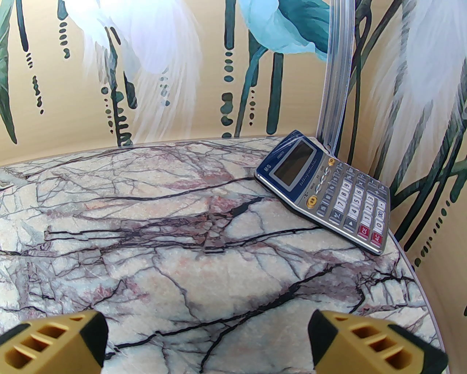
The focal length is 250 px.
Determine whether the grey calculator at 328,193 is positioned to the right of the gripper in the frame. (Y/N) Answer: Y
What's the camera's distance to the grey calculator at 328,193? Roughly is fine. Answer: 27 cm
